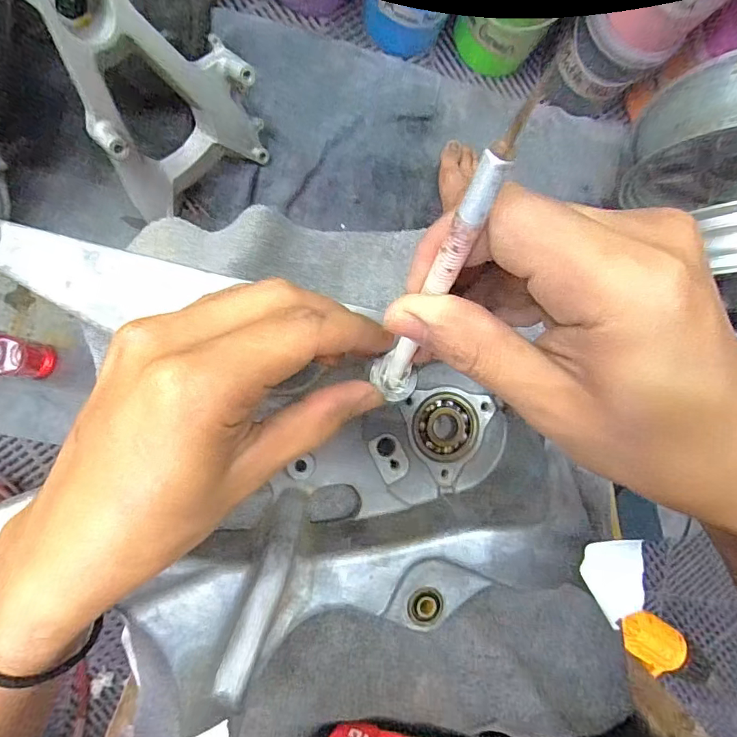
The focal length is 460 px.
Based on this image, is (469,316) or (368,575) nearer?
(469,316)

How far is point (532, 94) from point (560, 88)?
0.150 ft

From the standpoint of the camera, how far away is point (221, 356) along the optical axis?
0.457 ft

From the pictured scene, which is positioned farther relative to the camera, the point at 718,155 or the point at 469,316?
the point at 718,155

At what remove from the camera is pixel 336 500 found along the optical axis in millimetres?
312

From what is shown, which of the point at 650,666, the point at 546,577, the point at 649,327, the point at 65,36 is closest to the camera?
the point at 649,327

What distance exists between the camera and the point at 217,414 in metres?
0.136

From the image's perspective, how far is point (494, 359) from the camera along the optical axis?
5.56 inches

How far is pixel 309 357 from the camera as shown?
154 mm

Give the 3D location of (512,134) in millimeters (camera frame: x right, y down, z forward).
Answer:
(256, -416, 819)

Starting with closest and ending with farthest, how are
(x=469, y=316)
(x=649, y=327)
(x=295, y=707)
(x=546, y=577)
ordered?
(x=649, y=327)
(x=469, y=316)
(x=546, y=577)
(x=295, y=707)

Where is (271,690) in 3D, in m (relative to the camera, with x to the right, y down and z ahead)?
(-0.061, 0.202, 0.290)

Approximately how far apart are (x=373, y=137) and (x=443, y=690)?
0.742 metres

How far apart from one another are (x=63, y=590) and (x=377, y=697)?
0.250 meters

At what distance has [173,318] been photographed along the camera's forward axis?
0.501ft

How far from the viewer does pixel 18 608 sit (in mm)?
150

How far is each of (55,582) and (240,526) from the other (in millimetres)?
143

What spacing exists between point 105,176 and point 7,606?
729 mm

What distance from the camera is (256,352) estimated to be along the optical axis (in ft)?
0.469

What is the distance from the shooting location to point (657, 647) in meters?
0.764

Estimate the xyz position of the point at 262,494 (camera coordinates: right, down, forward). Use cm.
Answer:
(-6.7, 8.0, 29.3)

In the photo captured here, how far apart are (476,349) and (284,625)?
0.190 metres

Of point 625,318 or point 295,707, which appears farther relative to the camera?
point 295,707
